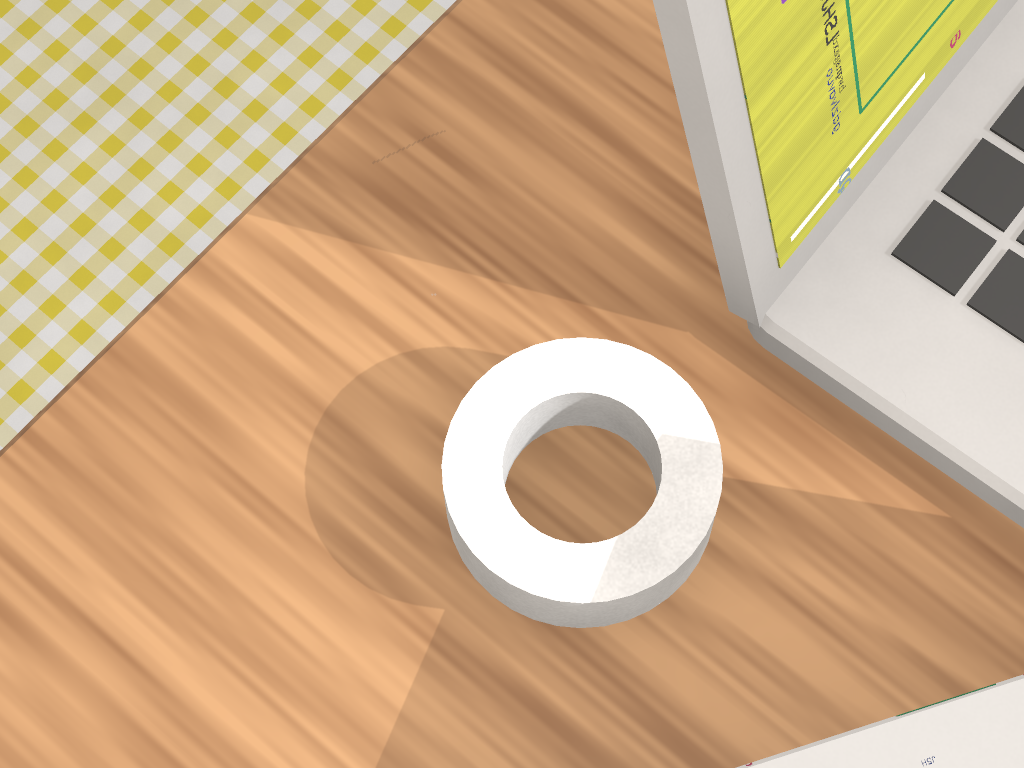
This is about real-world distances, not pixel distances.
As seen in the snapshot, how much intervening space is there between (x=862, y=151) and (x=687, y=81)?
0.243 ft

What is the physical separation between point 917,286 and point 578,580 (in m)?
0.098

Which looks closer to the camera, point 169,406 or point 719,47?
point 719,47

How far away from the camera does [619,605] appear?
1.260 feet

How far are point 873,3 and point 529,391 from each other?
102 mm

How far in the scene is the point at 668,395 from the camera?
39.5 cm

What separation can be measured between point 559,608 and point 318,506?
0.190 ft

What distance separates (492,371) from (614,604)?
0.054 metres

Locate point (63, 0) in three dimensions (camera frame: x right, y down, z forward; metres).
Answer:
(-0.273, -0.233, 1.183)

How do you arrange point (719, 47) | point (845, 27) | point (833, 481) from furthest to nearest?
1. point (833, 481)
2. point (845, 27)
3. point (719, 47)

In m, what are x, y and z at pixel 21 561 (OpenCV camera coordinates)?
(-0.102, 0.037, 0.403)

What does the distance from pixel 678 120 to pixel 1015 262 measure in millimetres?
82

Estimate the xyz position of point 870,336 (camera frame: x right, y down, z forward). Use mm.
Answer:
(75, -10, 406)

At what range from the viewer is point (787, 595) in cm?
39.8

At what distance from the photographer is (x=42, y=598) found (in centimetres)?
40.0

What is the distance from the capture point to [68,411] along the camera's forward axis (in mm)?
416

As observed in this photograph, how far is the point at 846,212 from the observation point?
41.7 centimetres

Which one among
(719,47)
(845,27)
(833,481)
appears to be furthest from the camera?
(833,481)

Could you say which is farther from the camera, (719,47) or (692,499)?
(692,499)

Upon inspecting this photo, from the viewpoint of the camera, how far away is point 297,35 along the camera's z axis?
3.843 ft

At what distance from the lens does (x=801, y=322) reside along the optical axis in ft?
1.338

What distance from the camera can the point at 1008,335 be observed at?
0.406m

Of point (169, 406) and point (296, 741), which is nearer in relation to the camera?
point (296, 741)
